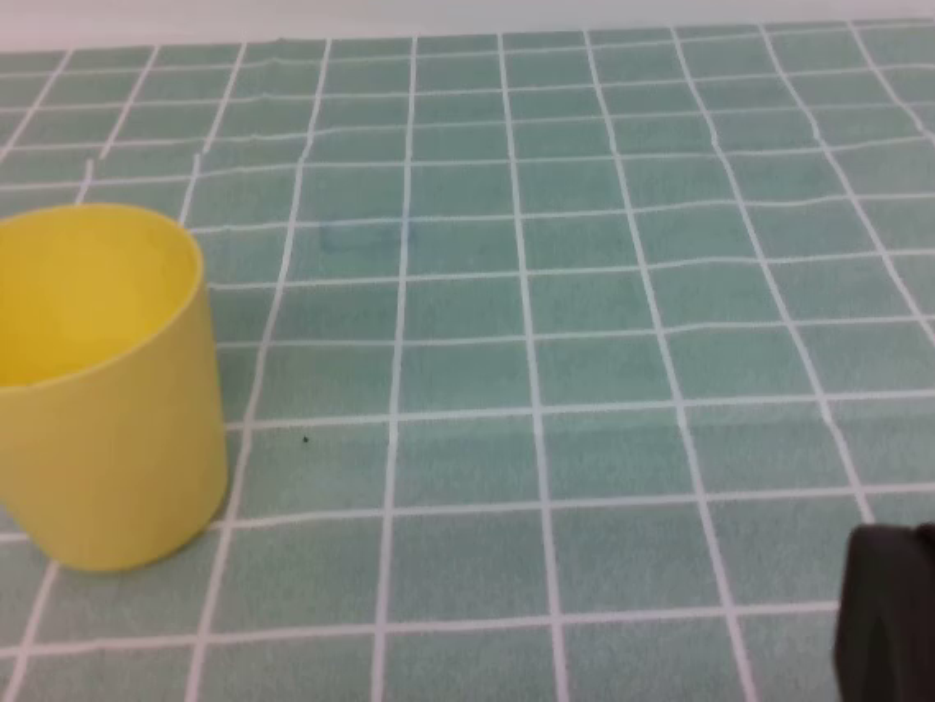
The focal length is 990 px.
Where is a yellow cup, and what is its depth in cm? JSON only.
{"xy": [110, 410], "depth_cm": 24.3}
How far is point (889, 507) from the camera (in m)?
0.309
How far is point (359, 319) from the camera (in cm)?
37.9
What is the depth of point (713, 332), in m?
0.370
